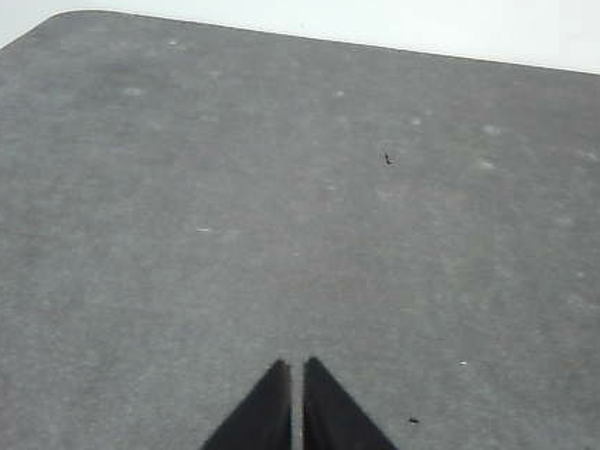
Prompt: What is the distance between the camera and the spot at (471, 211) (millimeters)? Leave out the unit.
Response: 426

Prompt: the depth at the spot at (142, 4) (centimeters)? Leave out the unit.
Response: 69.8

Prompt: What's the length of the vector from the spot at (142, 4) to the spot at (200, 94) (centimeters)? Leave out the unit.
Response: 21.8

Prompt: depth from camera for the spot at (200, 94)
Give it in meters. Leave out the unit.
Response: 0.544

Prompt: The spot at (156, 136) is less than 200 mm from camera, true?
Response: no

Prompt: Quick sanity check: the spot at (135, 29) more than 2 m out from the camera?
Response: no

